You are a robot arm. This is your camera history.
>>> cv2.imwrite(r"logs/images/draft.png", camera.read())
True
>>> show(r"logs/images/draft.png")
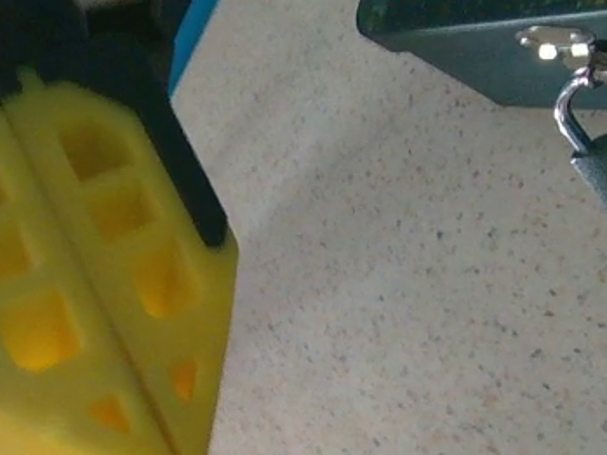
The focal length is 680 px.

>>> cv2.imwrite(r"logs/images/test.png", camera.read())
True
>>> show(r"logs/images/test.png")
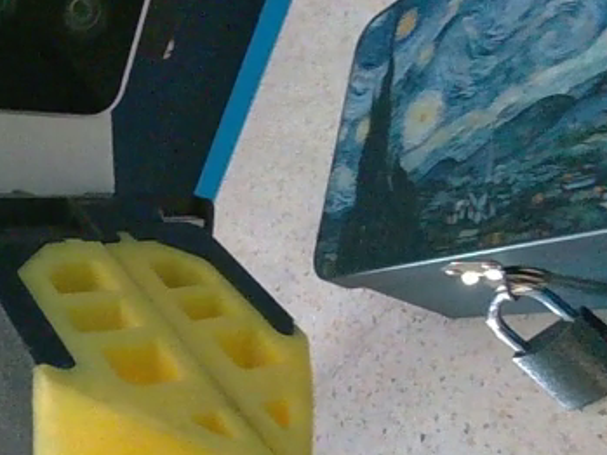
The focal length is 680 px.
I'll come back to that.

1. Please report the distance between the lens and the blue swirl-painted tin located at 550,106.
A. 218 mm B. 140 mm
A.
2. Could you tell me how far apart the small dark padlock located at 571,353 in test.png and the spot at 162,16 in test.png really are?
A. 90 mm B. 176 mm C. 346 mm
B.
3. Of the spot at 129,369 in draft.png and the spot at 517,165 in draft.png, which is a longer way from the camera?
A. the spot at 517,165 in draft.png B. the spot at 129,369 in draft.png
A.
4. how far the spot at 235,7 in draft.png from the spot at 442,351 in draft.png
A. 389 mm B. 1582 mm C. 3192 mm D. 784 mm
A.
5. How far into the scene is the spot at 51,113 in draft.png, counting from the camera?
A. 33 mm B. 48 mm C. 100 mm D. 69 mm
C.
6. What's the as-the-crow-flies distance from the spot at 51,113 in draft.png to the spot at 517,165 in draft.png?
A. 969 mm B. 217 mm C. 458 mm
B.
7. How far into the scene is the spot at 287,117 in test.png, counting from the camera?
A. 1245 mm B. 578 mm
B.
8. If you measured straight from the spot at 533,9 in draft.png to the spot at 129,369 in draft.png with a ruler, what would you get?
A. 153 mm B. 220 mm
A.
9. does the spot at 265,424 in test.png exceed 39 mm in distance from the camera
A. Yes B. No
A.
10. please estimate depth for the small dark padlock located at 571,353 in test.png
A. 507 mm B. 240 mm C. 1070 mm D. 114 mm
B.
